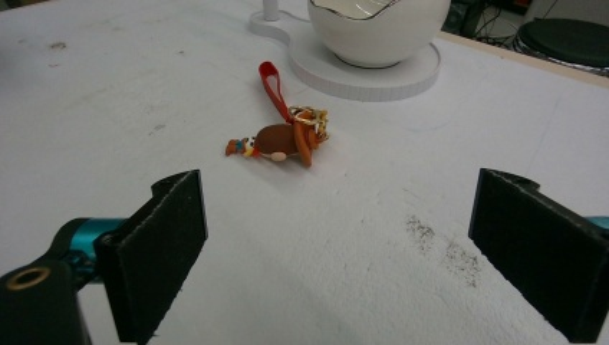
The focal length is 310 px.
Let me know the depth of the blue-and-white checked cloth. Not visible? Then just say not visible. not visible
Give a pixel on a keychain, and its distance along the optical axis in cm. Not visible? Then just say not visible. column 283, row 140, 23 centimetres
